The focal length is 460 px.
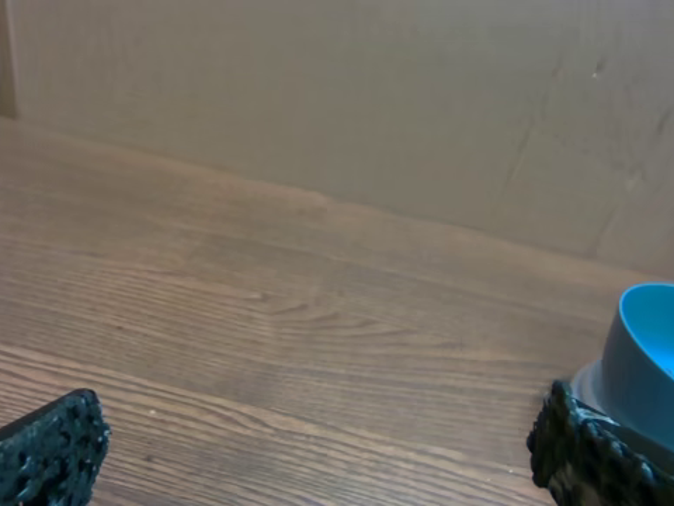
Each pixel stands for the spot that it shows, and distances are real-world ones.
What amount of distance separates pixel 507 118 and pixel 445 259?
0.190 m

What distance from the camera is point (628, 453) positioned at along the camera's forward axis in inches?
2.81

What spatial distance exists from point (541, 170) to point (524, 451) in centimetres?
38.4

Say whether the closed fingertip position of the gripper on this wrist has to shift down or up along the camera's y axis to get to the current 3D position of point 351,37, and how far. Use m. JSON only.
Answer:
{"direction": "up", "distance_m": 0.284}

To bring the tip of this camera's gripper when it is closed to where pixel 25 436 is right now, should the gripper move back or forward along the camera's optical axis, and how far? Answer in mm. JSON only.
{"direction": "back", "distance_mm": 24}

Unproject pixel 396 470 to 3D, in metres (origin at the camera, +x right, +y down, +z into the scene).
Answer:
(0.037, 0.134, 0.281)

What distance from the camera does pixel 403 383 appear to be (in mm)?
346

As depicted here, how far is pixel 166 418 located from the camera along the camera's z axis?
0.276 metres

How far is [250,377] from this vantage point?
31.8cm

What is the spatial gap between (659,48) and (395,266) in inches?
14.93

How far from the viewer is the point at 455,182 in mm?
601

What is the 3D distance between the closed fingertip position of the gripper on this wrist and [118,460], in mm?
208

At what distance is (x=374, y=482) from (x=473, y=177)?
0.430 m

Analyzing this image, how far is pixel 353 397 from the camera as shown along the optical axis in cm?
32.3

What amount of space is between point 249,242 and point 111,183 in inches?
7.32

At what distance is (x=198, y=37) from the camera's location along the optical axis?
546 mm

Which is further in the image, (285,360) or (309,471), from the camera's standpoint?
(285,360)

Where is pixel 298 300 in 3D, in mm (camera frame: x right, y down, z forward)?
(-35, 42, 407)

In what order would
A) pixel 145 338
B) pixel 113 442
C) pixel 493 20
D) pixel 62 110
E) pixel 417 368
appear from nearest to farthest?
pixel 113 442 < pixel 145 338 < pixel 417 368 < pixel 493 20 < pixel 62 110

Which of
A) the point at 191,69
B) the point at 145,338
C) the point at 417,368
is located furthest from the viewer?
the point at 191,69

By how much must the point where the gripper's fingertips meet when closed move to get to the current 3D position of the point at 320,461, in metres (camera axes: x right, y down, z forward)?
(-0.007, 0.092, 0.179)

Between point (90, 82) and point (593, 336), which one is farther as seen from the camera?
point (90, 82)

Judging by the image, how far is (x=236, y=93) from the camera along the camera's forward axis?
1.882 ft

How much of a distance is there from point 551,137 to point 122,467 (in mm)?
558

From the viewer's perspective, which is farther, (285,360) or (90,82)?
(90,82)

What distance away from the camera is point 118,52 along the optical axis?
0.565m

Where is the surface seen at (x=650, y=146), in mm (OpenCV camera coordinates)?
(381, -129, 556)
